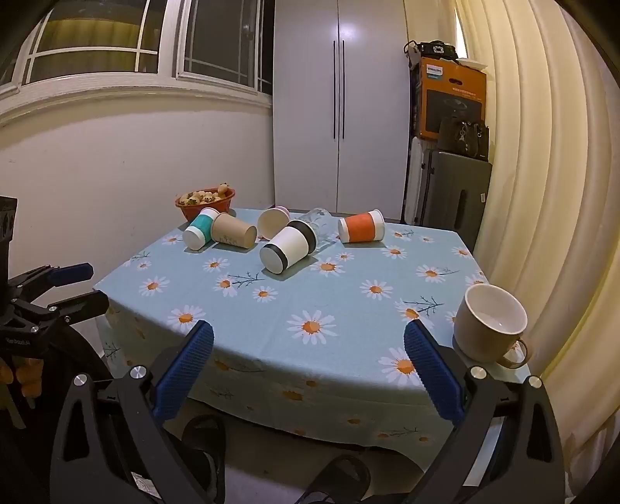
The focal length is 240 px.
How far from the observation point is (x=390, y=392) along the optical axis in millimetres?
222

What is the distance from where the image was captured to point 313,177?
5.712ft

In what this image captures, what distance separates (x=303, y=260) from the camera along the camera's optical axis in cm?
46.5

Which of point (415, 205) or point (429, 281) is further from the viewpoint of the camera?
point (415, 205)

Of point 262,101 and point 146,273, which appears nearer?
point 146,273

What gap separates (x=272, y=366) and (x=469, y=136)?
53.18 inches

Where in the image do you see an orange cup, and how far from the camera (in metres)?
[361,226], 0.496 metres

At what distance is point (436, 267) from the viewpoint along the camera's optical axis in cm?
43.4

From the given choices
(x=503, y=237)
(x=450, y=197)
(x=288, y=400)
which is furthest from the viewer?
(x=450, y=197)

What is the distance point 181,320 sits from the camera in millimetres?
309

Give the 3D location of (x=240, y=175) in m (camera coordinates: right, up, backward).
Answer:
(-0.420, 0.520, -1.396)

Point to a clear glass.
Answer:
(320, 223)

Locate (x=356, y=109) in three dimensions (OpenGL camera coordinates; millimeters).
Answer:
(347, 1036, -1413)

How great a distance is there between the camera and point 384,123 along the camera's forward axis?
1.410 m

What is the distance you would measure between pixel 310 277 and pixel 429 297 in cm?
20.8

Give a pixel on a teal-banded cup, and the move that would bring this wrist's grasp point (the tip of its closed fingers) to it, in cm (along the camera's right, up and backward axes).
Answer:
[200,231], offset (-23.5, 9.5, -35.5)

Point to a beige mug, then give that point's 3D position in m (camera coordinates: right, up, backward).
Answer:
(489, 328), at (0.199, -0.077, -0.194)

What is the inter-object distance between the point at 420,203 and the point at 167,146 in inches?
54.76

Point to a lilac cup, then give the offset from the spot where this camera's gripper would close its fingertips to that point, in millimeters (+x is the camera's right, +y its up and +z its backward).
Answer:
(273,222), offset (-74, 115, -393)

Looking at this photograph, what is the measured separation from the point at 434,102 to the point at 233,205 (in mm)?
1383

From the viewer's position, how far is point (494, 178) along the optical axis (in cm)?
90.3

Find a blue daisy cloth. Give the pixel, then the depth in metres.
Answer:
[329, 302], 0.351 metres

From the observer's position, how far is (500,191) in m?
0.876
